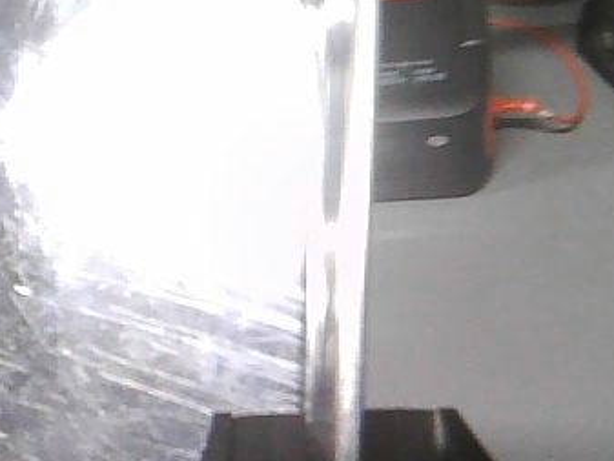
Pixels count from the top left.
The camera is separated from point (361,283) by 13 centimeters.
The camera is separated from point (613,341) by 110 centimeters.
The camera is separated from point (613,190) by 119 centimeters.
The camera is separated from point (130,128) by 17 centimeters.
